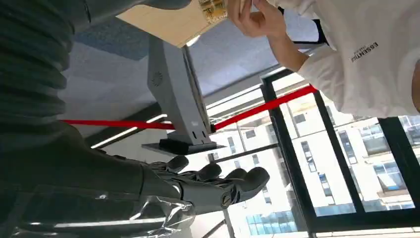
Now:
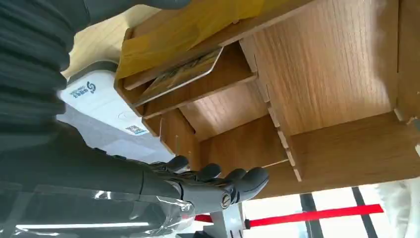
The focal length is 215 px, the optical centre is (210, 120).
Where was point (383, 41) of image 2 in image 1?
out of view
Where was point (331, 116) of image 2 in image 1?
out of view
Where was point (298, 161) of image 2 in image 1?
out of view
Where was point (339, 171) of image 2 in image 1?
out of view
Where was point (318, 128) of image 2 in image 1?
out of view
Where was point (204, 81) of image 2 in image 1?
out of view
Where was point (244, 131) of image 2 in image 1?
out of view
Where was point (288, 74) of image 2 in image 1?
out of view
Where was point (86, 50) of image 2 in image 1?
out of view
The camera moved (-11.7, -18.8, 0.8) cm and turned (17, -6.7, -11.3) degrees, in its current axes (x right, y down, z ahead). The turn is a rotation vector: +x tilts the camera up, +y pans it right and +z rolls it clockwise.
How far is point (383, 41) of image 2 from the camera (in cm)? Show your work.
Match in image 1: out of view, so can't triangulate
Depth: about 16.1 cm
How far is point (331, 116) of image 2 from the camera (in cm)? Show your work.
Match in image 1: out of view, so can't triangulate
Depth: about 21.2 cm
